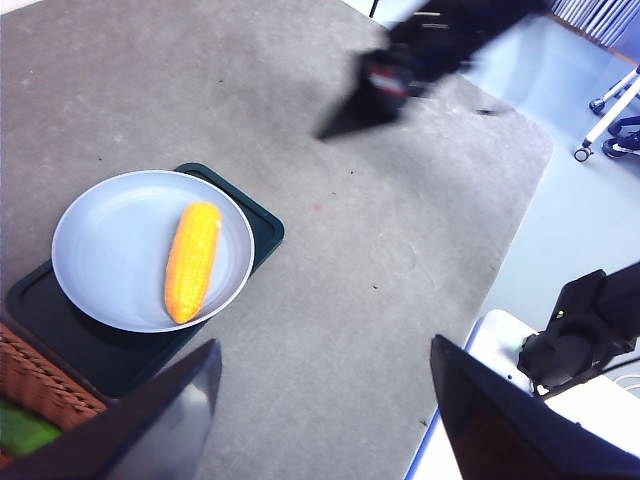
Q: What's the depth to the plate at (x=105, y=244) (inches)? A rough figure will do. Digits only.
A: 20
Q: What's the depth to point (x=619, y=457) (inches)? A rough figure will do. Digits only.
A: 3
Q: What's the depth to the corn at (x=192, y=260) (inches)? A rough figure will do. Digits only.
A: 19
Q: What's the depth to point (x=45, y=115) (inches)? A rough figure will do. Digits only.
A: 23
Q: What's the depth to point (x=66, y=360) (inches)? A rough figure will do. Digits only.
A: 17
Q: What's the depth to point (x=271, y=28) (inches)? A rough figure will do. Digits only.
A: 32
